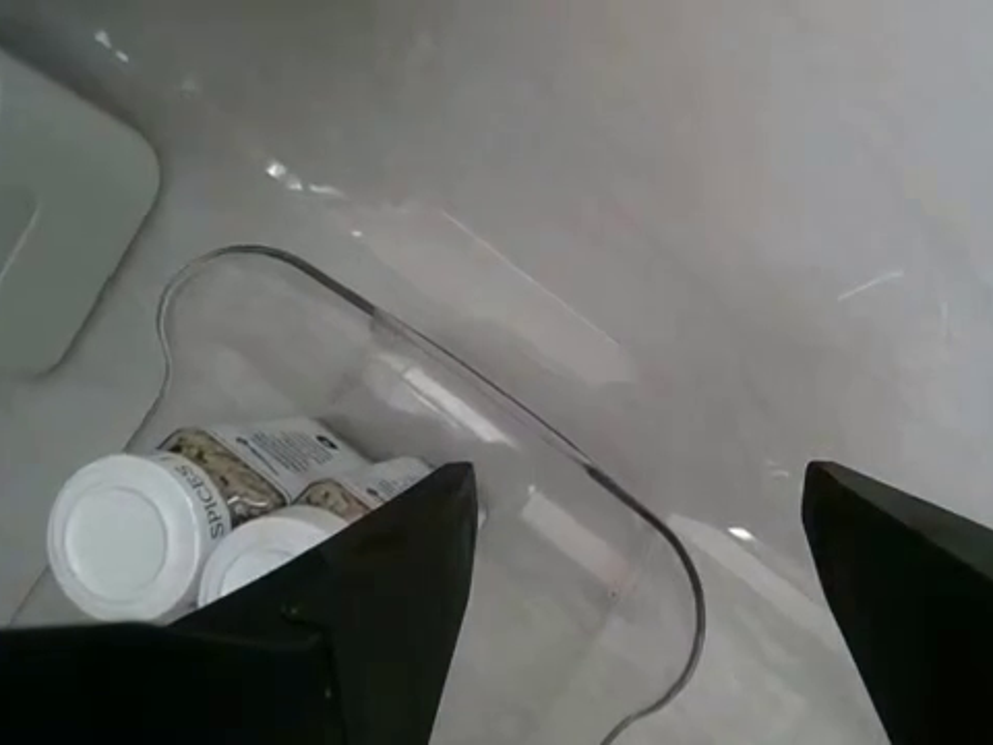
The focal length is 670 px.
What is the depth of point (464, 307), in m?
0.293
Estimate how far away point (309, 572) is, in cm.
6.8
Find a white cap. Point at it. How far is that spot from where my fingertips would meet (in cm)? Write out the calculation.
Where the fingertips would meet: pixel (646, 488), depth ≈ 10.9 cm
White cap: pixel (139, 518), depth ≈ 17.5 cm
Forward = object depth - fingertip depth = 17.5 - 10.9 = 6.6 cm
Right of the fingertips ≈ -12.7 cm
Down from the fingertips ≈ 1.9 cm
Distance = √(forward² + right² + down²) = √(6.6² + (-12.7)² + 1.9²) = 14.4 cm
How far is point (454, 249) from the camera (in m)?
0.293
